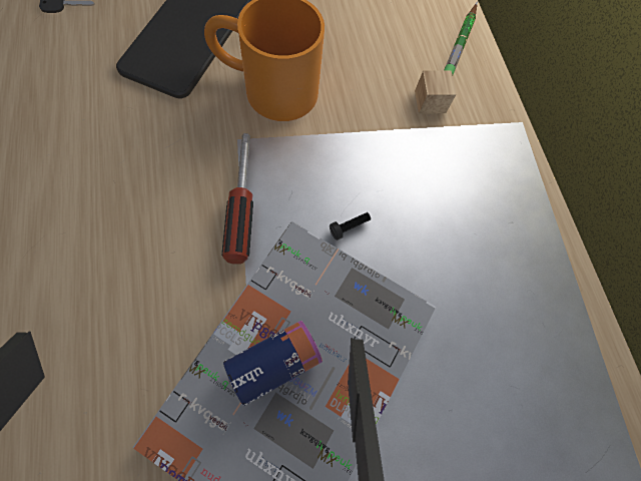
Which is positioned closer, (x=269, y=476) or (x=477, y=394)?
(x=269, y=476)

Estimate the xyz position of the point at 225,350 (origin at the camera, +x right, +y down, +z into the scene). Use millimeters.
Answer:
(-70, 81, 313)

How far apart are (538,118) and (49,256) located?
775 mm

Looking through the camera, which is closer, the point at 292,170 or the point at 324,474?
the point at 324,474

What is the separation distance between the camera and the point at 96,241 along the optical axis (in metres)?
0.35

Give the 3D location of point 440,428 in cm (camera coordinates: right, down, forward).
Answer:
(8.9, 14.0, 31.4)

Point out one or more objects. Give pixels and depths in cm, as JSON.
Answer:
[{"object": "screwdriver", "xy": [238, 213], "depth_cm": 34.1}, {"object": "book", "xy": [305, 405], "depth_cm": 30.4}, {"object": "bolt", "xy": [348, 225], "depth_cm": 35.6}, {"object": "cube", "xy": [435, 91], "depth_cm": 39.2}, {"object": "battery", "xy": [271, 363], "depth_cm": 28.1}, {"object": "phone", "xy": [176, 45], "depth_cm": 41.4}]

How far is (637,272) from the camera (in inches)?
23.88

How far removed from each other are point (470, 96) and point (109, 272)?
1.228 ft

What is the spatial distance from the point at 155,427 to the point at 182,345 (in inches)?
2.31

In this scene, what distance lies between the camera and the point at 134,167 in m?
0.37

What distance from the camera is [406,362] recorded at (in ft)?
1.05

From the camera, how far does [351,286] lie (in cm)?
33.8

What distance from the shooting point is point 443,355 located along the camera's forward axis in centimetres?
33.4

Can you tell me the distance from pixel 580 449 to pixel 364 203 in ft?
0.83

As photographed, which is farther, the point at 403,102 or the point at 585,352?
the point at 403,102

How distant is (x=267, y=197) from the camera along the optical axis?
37.1cm

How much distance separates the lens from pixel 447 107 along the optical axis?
411 mm
